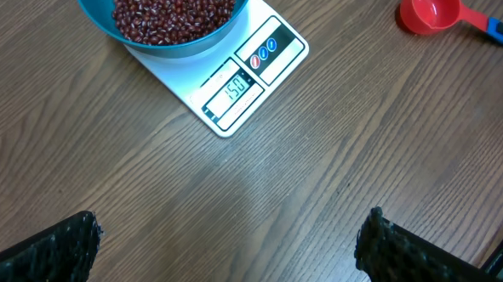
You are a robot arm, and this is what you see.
[request] What is the vertical displacement of the scoop at (x=433, y=9) from the gripper axis in the gripper's frame? Roughly is fine. Don't use digits.
[reply] up by six centimetres
[request] Along the approach axis, how far is the white scale at (x=224, y=79) ahead of the jaws? Roughly is fine. Don't use digits.
[reply] twenty-four centimetres
[request] Tool tip moves 20 centimetres along its heading. Still short of the scoop at (x=433, y=9) afterwards?
[reply] yep
[request] On which side, left or right, of the fingers is the white scale at (x=224, y=79)?
[reply] left
[request] How much left-right adjustment before the fingers are lined up with the scoop at (x=433, y=9)? Roughly is fine. Don't use digits.
[reply] right by twenty-five centimetres
